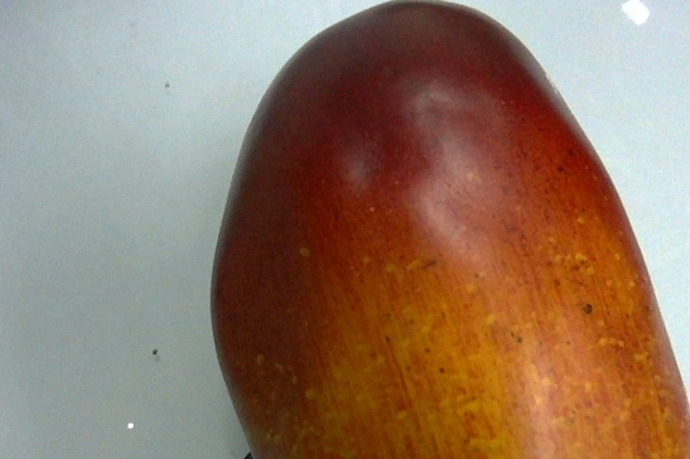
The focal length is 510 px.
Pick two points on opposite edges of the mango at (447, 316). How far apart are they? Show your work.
Real span ≈ 5.8 cm
Opposite edges: (228, 386), (640, 255)
Span in pixels = √((640 − 228)² + (386 − 255)²) = 432 px
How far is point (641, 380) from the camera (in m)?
0.057
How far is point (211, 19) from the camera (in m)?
0.135
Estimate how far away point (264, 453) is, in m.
0.061
